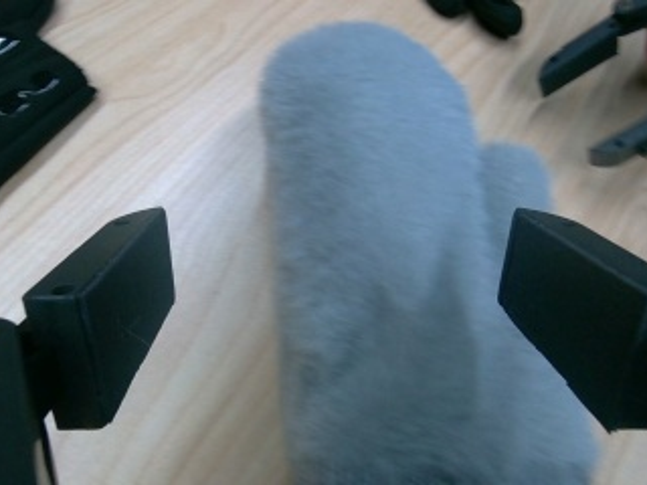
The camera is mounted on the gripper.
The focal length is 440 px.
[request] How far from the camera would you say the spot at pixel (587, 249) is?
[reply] 0.085 m
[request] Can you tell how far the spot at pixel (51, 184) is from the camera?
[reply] 0.188 m
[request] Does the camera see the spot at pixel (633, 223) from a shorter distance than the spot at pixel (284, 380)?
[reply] No
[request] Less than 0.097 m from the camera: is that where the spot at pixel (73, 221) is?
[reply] No
